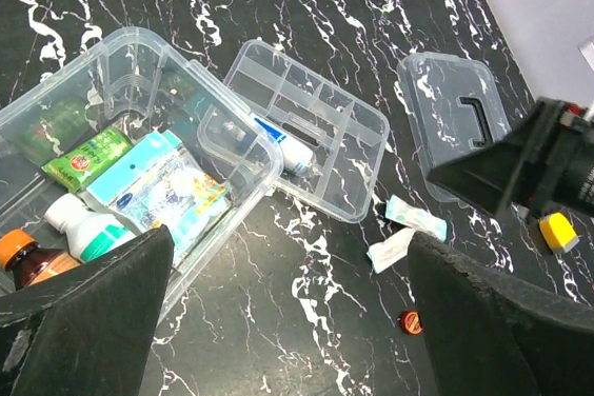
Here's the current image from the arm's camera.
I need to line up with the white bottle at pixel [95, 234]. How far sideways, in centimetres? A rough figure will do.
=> 16 centimetres left
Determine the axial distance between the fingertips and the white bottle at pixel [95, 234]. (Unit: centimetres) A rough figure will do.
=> 10 centimetres
